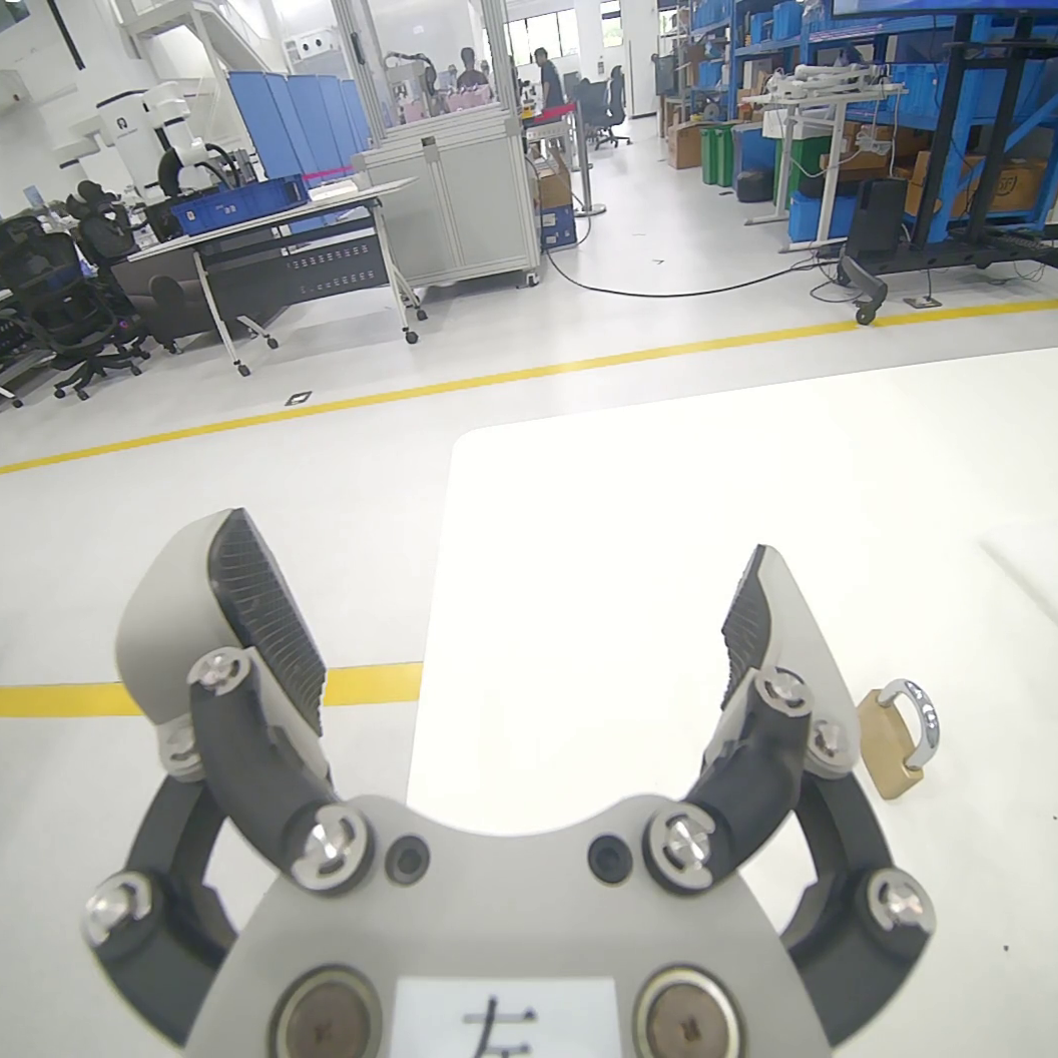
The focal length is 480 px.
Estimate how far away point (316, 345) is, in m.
2.961
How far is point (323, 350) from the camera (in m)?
2.887
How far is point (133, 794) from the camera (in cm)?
107.8
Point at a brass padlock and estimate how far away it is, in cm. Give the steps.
Position in the image: (894, 761)
Edges: (879, 691), (919, 780)
Span in pixels = √((919 - 879)² + (780 - 691)²) = 98 px
Actual span ≈ 4.3 cm
Distance from the camera = focal length × actual span / span in pixels = 480 × 4.3 / 98 = 21.1 cm
